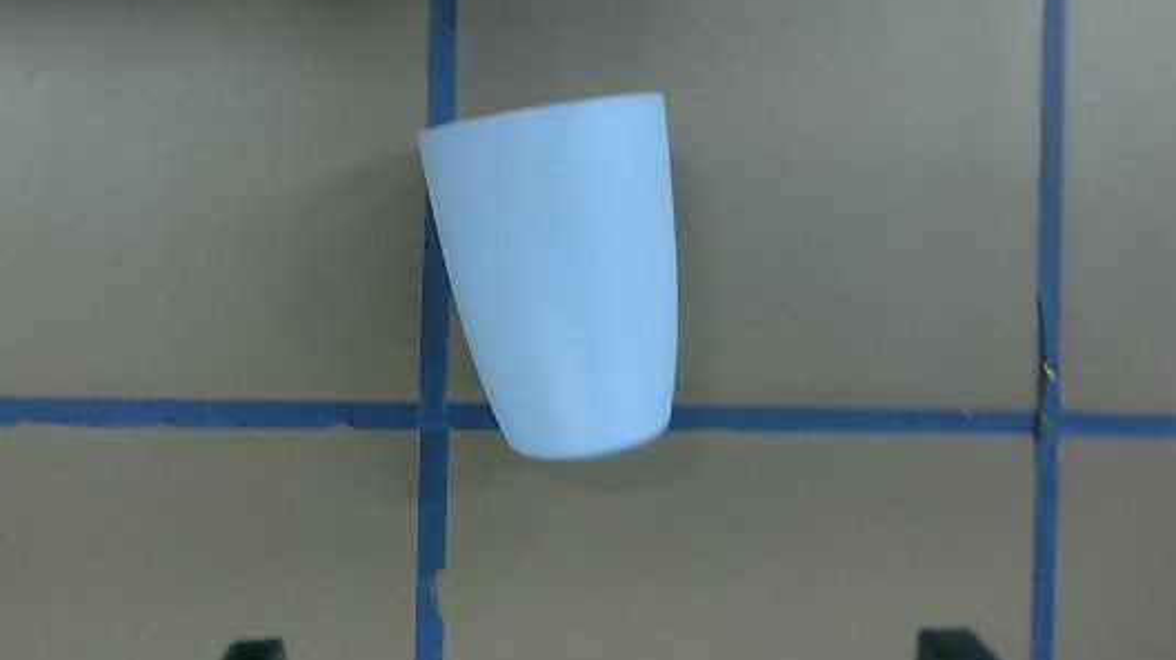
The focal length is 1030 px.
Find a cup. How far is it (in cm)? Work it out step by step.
Location: (550, 196)
Endpoints: (539, 108), (596, 454)
Size in the image = √((596 - 539)² + (454 - 108)²) = 351 px
True size ≈ 10.4 cm
Depth = focal length × true size / size in the image = 1030 × 10.4 / 351 = 30.5 cm
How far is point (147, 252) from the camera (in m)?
0.337
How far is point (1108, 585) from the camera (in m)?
0.405
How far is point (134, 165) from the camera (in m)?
0.337
